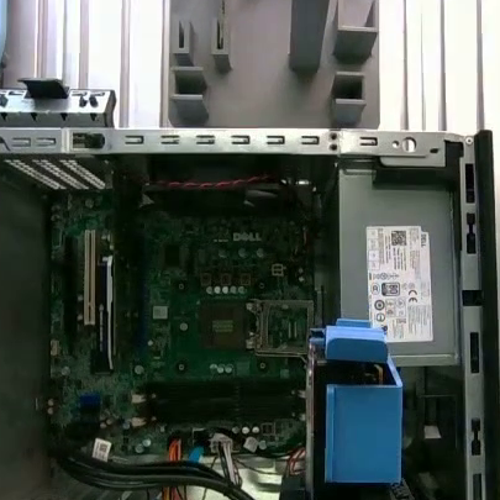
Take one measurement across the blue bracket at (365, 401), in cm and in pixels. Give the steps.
True span: about 2.0 cm
Endpoints: (326, 401), (401, 401)
Apparent span = 401 - 326 = 75 px
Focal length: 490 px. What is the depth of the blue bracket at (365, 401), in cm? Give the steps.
Distance = focal length * true span / apparent span = 490 * 2.0 / 75 = 13.1 cm
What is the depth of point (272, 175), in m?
0.327
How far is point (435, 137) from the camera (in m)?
0.318
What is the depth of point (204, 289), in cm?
45.7
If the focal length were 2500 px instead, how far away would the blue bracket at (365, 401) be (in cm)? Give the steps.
Distance = focal length * true span / apparent span = 2500 * 2.0 / 75 = 66.7 cm
